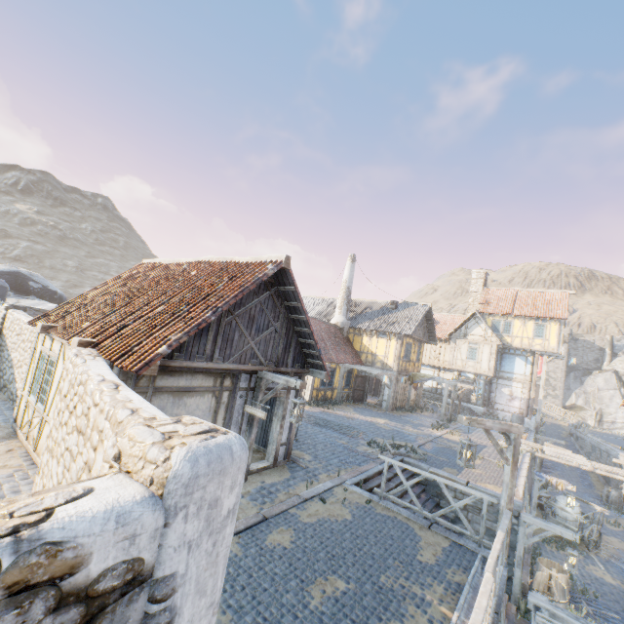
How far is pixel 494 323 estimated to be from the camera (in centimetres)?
3003

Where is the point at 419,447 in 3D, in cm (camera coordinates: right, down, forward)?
(526, 659, 1522)

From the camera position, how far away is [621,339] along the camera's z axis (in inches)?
2194

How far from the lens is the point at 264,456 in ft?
34.0

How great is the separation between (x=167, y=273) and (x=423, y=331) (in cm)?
2236

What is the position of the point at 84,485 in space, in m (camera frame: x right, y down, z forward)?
(-1.23, 0.93, 1.68)

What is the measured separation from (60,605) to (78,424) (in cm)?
378

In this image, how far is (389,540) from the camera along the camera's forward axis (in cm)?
695

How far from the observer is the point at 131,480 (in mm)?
1792

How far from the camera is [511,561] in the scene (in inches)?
408

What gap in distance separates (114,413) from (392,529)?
708 cm

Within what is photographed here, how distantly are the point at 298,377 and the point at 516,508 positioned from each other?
28.1ft

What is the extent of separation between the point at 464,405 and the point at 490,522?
818 inches

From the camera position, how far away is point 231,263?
8.95 metres

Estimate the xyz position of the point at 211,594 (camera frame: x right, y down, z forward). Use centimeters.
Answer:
(-66, 185, 204)

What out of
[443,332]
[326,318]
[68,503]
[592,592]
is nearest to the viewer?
[68,503]

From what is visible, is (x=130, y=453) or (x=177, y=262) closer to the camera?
(x=130, y=453)

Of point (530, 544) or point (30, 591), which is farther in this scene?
point (530, 544)

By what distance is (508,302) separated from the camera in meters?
30.1

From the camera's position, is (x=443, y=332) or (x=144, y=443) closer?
(x=144, y=443)

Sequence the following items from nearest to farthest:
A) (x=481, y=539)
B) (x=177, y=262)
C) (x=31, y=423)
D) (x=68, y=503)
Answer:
1. (x=68, y=503)
2. (x=481, y=539)
3. (x=31, y=423)
4. (x=177, y=262)

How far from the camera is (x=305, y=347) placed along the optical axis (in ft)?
32.0

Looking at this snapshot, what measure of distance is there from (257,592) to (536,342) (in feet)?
102
